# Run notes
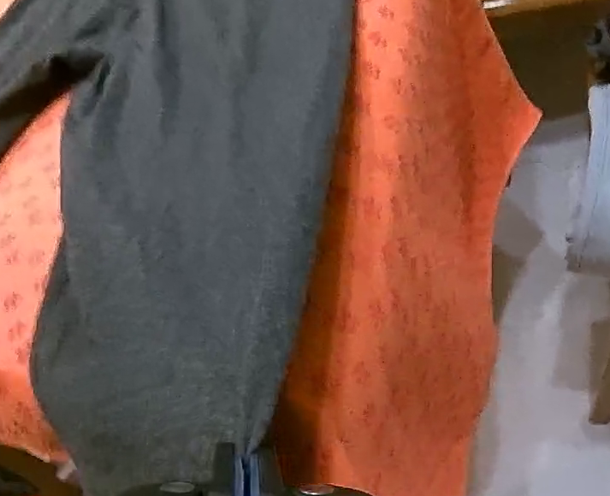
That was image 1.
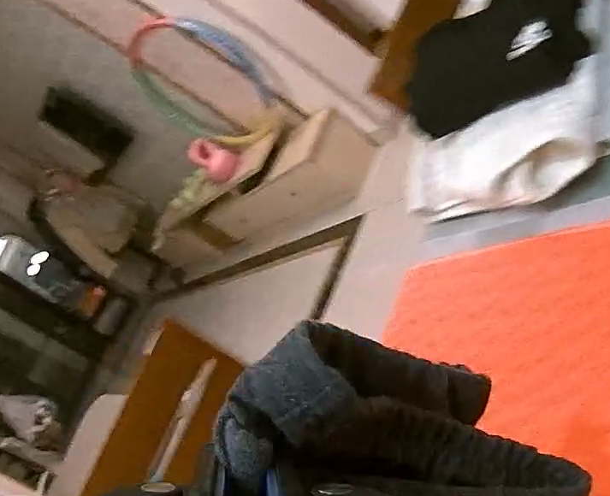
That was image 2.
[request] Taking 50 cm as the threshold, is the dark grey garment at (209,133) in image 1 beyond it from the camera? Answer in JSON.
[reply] {"answer": false}
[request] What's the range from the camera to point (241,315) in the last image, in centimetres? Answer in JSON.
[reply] {"answer_cm": 345.3}
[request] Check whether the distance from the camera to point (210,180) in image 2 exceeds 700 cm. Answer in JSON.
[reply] {"answer": false}
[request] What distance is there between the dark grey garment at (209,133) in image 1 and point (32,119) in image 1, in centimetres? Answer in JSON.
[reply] {"answer_cm": 17.3}
